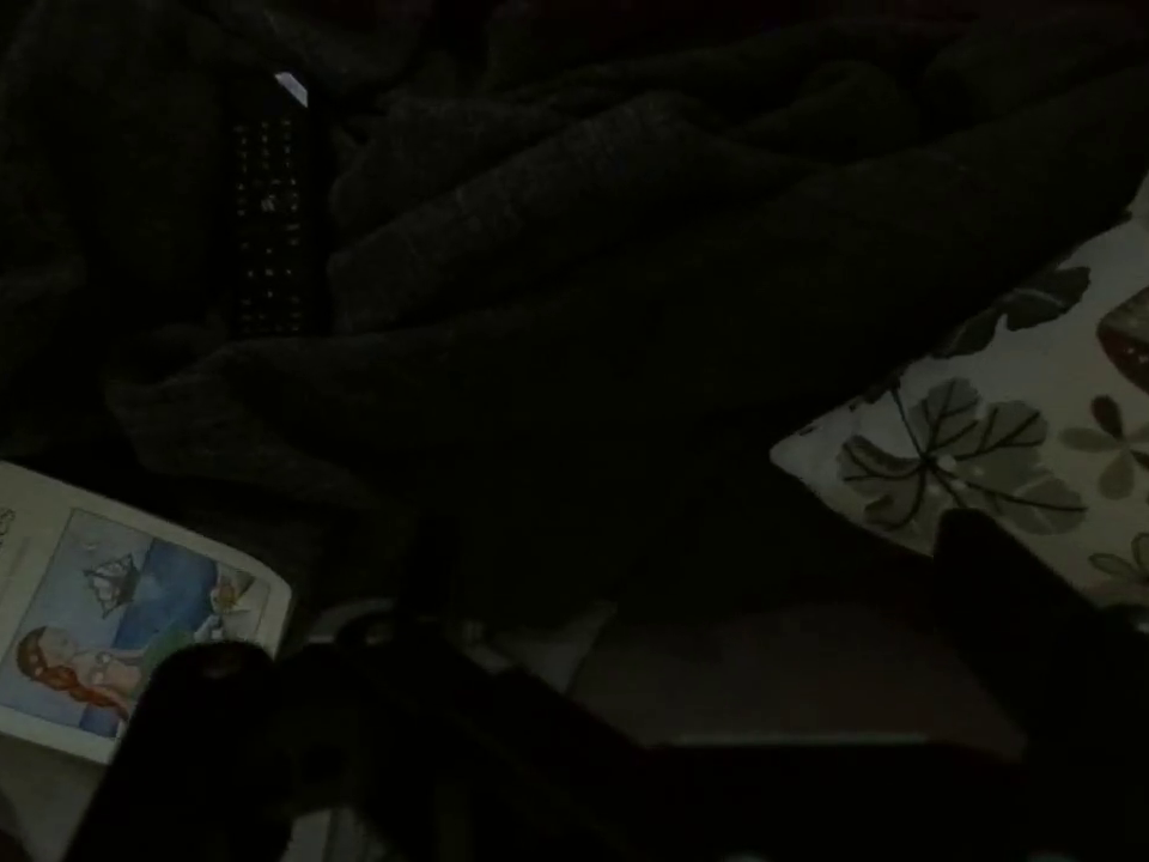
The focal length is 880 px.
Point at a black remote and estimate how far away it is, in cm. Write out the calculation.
Position in the image: (273, 261)
Edges: (225, 204), (322, 203)
Apparent span = sqrt((322 - 225)^2 + (204 - 203)^2) = 97 px
Physical span ≈ 5.8 cm
Depth = focal length * physical span / apparent span = 880 * 5.8 / 97 = 52.6 cm
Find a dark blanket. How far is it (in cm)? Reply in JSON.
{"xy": [678, 207], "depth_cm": 48.0}
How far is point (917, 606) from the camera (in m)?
0.605
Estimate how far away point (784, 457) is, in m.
0.557
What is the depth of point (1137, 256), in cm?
43.6
